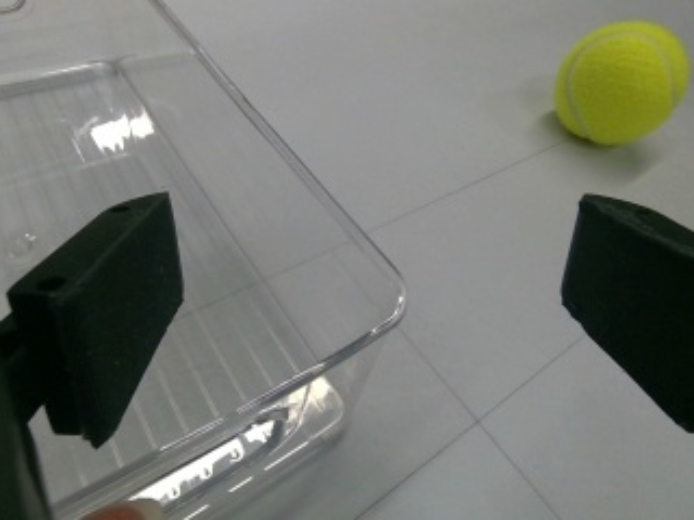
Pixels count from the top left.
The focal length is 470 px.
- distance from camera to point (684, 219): 25.7 cm.
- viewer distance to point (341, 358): 9.6 cm.
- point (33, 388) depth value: 6.7 cm.
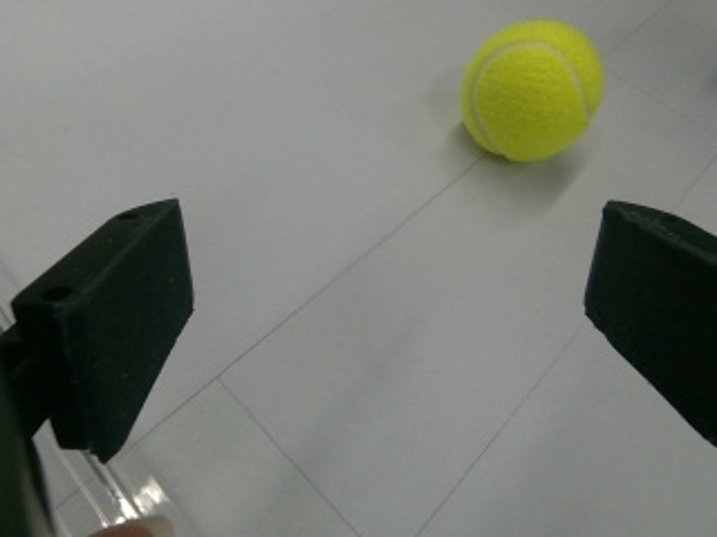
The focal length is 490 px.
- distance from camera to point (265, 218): 22.8 cm.
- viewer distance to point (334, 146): 25.7 cm.
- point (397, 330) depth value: 20.7 cm.
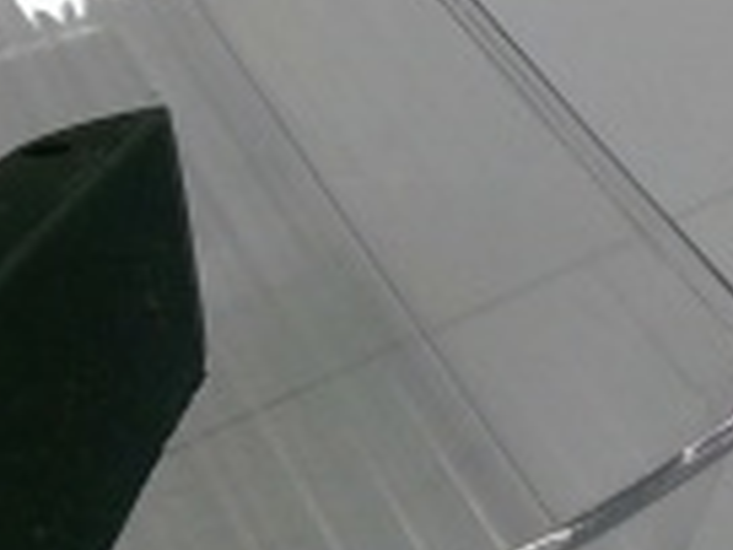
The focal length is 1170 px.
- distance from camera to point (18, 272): 8.0 cm.
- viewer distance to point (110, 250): 9.1 cm.
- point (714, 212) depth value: 21.2 cm.
